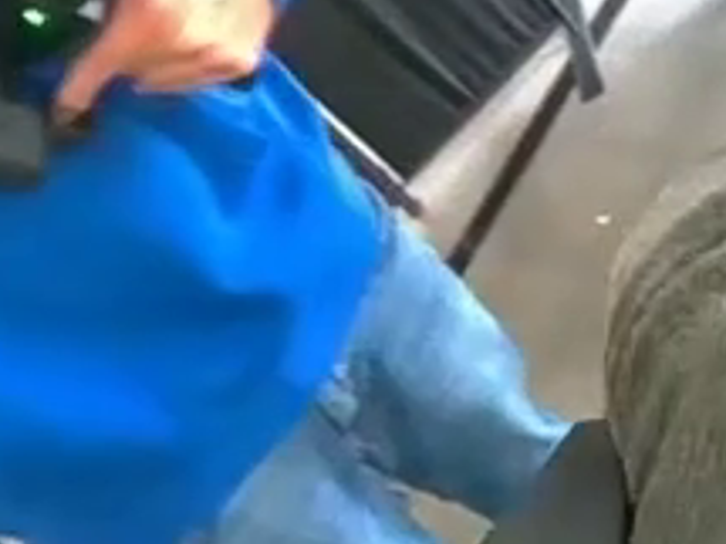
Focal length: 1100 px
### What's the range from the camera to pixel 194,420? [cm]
78.7

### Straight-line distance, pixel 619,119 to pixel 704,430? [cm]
222.6

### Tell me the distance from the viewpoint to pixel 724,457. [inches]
3.0

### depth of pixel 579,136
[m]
2.280

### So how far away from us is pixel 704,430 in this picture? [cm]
7.7

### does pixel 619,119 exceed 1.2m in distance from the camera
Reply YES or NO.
YES.

